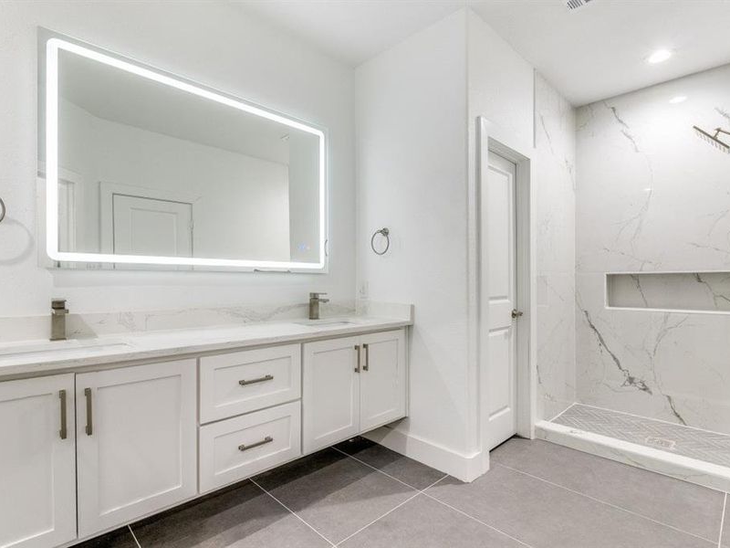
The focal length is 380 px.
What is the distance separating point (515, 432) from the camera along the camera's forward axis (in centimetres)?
277

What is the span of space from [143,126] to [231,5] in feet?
2.97

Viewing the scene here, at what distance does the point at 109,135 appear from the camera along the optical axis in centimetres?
186

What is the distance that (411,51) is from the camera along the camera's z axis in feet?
8.13

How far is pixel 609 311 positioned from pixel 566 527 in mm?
2083

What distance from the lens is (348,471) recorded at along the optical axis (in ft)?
7.44

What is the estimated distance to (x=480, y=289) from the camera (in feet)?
7.38

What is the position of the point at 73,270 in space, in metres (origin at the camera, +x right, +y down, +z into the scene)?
(-1.29, -0.02, 1.74)

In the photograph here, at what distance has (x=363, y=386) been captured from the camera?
88.5 inches

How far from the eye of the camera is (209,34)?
215 centimetres

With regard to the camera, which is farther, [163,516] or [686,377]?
[686,377]

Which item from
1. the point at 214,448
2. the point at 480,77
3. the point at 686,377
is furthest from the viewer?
the point at 686,377

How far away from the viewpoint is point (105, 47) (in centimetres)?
184

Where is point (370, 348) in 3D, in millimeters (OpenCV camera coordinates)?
(40, 449, 2295)

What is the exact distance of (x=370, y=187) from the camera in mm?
2756

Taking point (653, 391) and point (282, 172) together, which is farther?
point (653, 391)

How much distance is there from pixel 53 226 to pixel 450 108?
209 cm

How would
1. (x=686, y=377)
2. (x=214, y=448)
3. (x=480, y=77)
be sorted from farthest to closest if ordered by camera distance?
(x=686, y=377), (x=480, y=77), (x=214, y=448)

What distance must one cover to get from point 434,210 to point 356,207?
733 millimetres

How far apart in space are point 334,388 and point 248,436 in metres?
0.51

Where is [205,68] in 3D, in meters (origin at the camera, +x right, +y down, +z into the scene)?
(-0.88, -1.14, 2.15)

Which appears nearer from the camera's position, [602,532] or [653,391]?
[602,532]

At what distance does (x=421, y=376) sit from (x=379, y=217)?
1.12 metres
